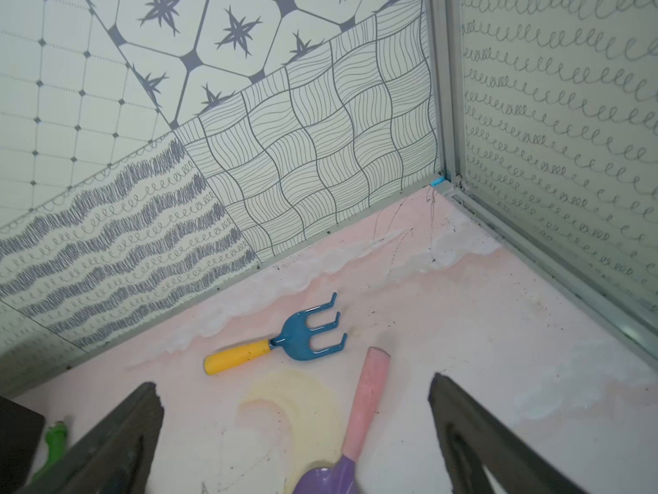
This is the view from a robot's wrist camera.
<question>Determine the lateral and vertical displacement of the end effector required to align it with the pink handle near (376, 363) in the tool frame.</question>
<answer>9.0 centimeters right and 16.7 centimeters down</answer>
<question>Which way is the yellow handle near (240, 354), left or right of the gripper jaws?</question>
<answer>left</answer>
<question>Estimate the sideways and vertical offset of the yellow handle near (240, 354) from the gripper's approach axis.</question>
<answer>7.4 centimeters left and 23.4 centimeters down</answer>
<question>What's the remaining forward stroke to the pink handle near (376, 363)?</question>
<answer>15.5 centimeters</answer>
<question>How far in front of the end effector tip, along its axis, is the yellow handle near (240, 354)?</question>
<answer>22.5 centimeters</answer>
